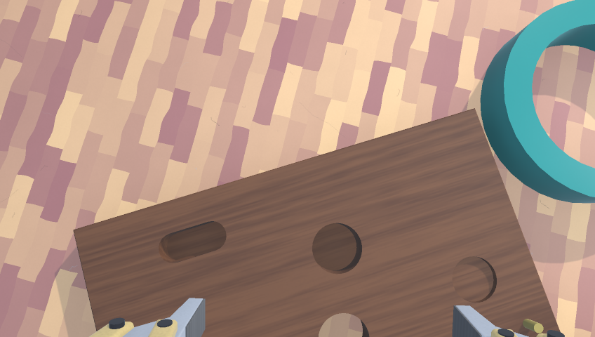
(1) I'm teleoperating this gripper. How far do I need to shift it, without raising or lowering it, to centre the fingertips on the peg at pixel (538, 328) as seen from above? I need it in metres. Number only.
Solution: 0.10
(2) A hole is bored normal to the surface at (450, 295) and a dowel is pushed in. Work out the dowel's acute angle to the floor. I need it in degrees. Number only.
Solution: 90
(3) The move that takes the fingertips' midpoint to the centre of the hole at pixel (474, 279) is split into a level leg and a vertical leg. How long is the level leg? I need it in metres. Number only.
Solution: 0.07
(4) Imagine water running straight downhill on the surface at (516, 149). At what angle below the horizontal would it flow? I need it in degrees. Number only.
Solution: 90
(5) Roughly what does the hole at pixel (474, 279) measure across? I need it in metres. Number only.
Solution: 0.02
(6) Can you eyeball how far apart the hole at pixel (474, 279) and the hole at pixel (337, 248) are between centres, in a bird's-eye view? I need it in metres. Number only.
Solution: 0.07
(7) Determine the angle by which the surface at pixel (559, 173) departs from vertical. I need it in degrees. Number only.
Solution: 90
